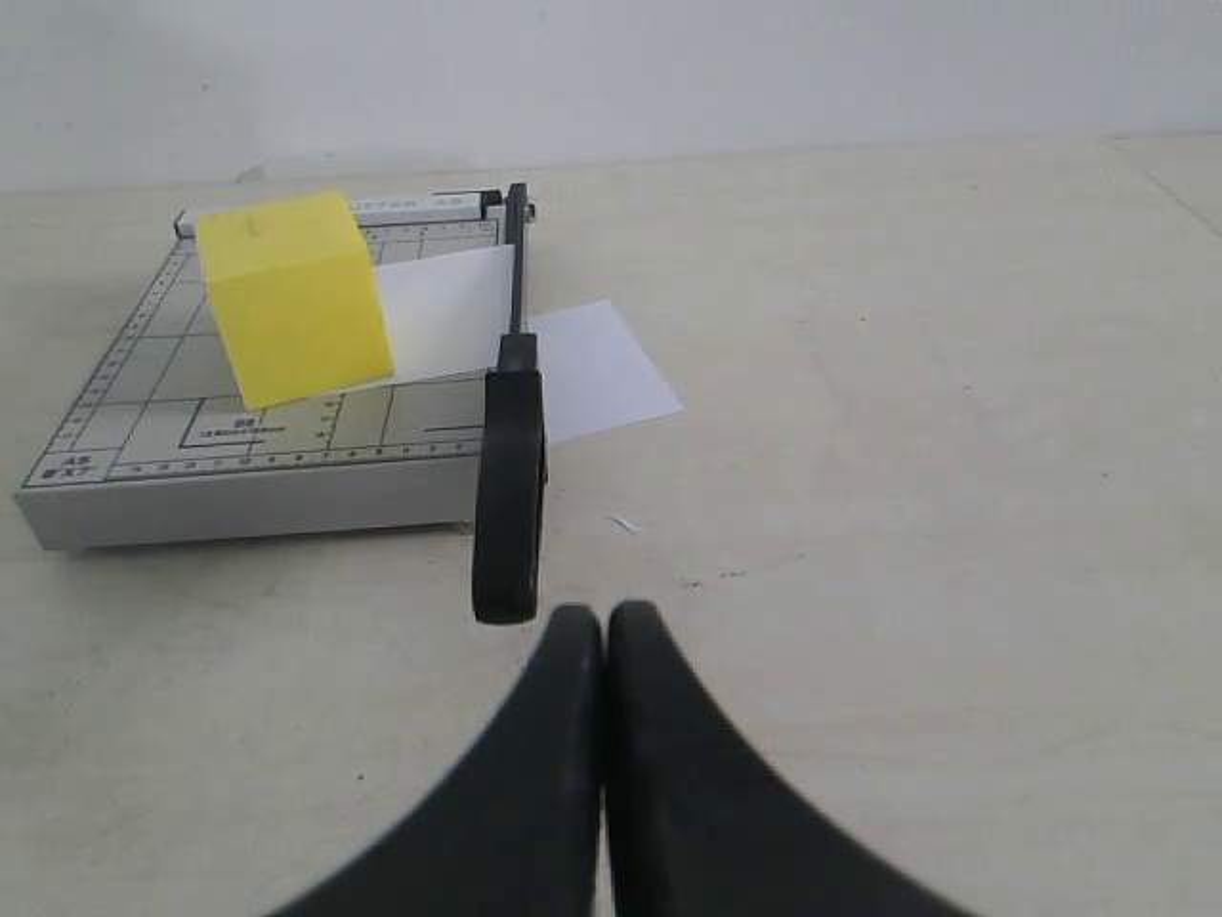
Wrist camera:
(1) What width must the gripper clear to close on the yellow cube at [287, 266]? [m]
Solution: 0.060 m
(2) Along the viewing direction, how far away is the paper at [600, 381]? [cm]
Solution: 45.5 cm
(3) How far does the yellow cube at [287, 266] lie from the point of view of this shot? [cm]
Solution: 35.4 cm
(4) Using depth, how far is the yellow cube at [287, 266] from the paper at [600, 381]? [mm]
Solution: 159 mm
